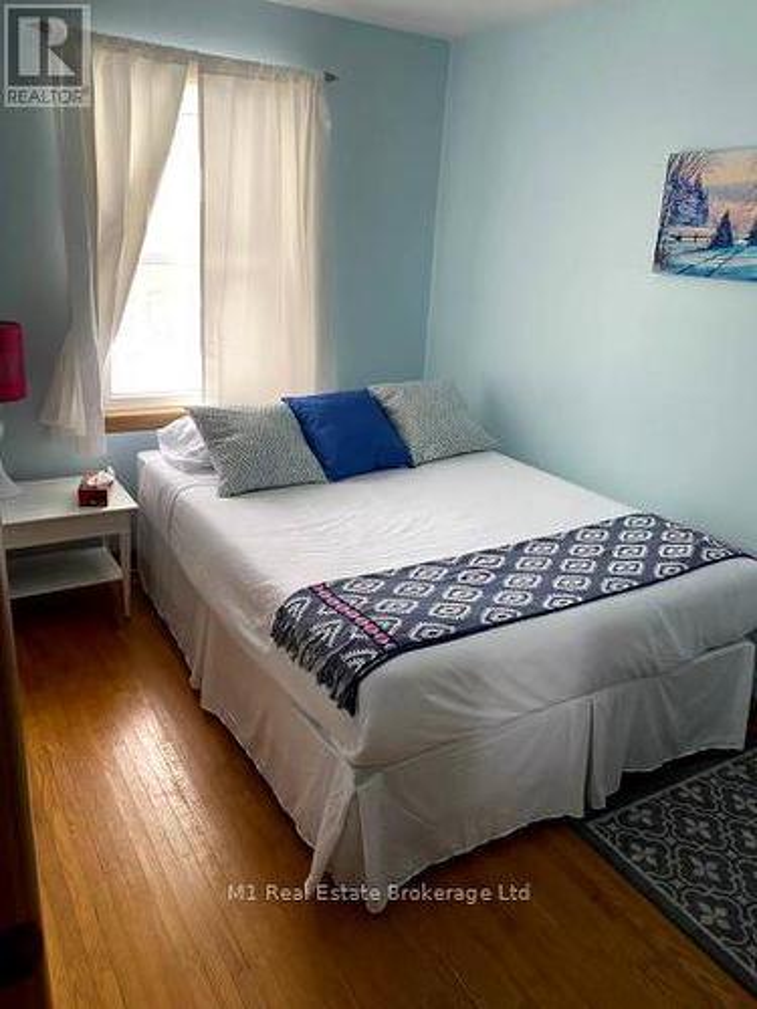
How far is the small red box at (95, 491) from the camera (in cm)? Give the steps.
Endpoints: (101, 470), (101, 507)
Actual span ~ 13.9 cm
Span in pixels = 507 - 470 = 37 px
Focal length ~ 750 px
Depth = focal length * actual span / span in pixels = 750 * 13.9 / 37 = 281.8 cm
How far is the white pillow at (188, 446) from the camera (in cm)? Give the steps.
Endpoints: (182, 415), (211, 471)
Actual span ~ 25.7 cm
Span in pixels = sqrt((211 - 182)**2 + (471 - 415)**2) = 63 px
Depth = focal length * actual span / span in pixels = 750 * 25.7 / 63 = 306.0 cm
